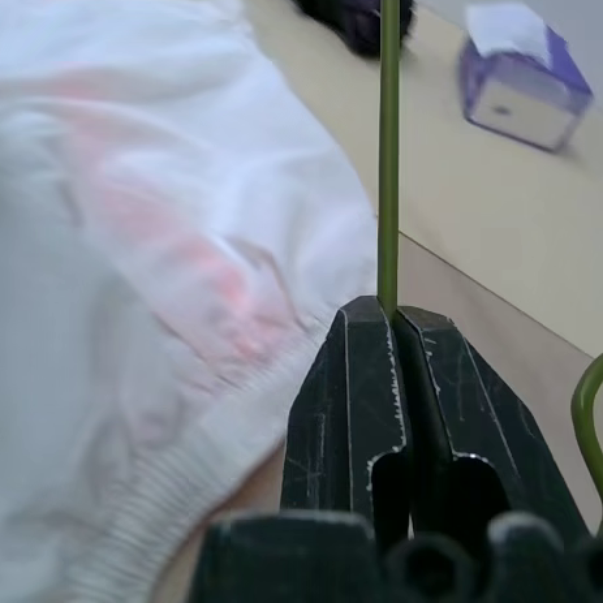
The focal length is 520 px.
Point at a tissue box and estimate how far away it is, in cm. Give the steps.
Location: (533, 102)
Edge pixels: (463, 102), (586, 84)
Apparent size = √((586 − 463)² + (102 − 84)²) = 124 px
True size ≈ 10.2 cm
Distance = focal length × true size ÷ apparent size = 520 × 10.2 ÷ 124 = 42.8 cm
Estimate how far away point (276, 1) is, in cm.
49.4
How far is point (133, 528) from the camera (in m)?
0.16
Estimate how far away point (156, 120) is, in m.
0.29
